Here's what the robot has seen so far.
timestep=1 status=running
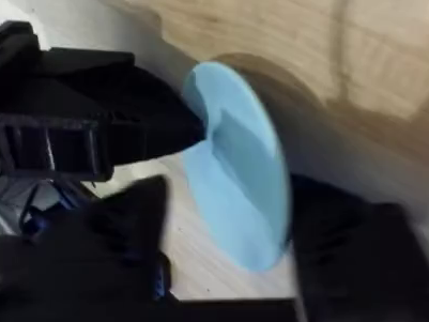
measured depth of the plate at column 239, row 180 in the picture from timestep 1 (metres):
0.21
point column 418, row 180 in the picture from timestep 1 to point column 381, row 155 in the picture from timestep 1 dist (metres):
0.02
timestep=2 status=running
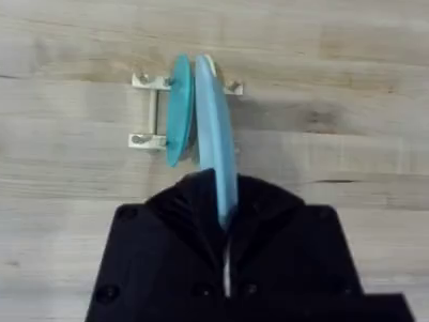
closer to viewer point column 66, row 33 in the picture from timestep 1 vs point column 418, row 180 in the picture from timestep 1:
point column 418, row 180 in the picture from timestep 1
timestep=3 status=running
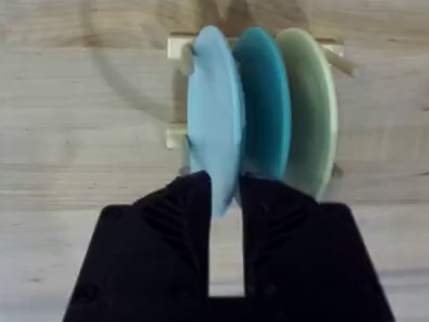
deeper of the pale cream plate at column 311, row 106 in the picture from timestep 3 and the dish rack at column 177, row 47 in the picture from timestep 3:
dish rack
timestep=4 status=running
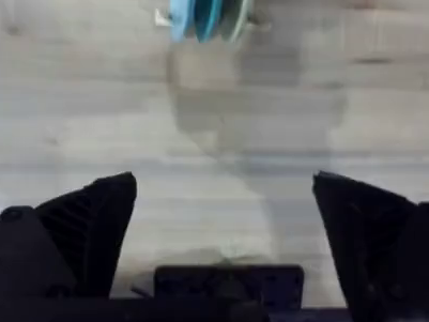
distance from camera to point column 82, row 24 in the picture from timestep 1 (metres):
0.28
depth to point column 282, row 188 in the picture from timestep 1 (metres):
0.17
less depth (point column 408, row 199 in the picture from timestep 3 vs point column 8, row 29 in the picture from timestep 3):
point column 8, row 29 in the picture from timestep 3
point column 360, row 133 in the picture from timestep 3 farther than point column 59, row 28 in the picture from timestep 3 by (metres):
0.05
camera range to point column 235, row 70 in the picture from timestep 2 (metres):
0.46
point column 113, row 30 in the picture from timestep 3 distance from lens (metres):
0.27
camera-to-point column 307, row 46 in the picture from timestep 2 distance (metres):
0.47
